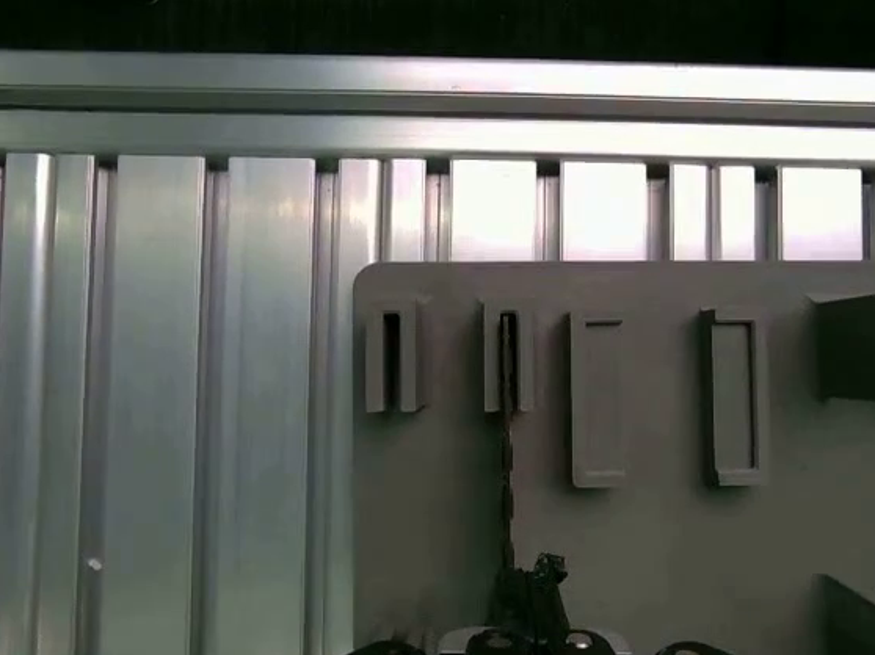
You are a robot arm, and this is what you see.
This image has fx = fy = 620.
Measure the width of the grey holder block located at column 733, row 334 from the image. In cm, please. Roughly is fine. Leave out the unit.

2

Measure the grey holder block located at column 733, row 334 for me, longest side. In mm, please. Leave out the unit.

57

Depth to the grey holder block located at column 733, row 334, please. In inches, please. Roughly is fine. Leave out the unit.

8

